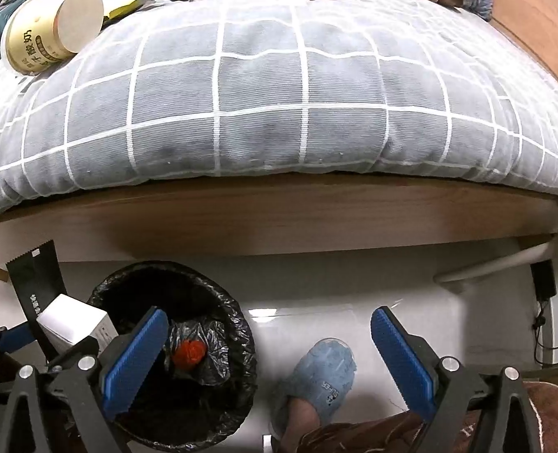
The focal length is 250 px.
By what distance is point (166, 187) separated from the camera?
0.603 ft

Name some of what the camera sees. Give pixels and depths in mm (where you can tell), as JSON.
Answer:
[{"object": "yogurt cup", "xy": [48, 34]}, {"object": "carton", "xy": [72, 323], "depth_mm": 134}, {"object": "red scrap", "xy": [189, 353], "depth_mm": 462}, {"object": "grey checked duvet", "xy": [265, 96], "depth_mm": 120}]

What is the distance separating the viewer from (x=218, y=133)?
12.5cm

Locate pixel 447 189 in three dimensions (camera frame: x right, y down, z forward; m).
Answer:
(0.159, -0.037, 0.199)

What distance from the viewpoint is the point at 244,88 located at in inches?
4.67

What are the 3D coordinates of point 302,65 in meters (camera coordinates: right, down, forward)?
(0.013, -0.088, 0.118)

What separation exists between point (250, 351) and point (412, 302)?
18.61 inches

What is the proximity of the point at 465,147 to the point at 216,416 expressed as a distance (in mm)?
395

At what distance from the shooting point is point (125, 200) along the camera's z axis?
0.606ft

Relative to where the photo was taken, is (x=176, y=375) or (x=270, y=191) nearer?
(x=270, y=191)

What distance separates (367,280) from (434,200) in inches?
15.71

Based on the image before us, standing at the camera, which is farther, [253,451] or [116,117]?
[253,451]

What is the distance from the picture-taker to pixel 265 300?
1.816 ft

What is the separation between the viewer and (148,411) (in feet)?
0.942

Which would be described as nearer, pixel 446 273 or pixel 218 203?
pixel 218 203

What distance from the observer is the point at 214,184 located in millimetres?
185

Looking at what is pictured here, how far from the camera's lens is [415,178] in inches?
7.60

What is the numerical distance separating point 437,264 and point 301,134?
66.0cm
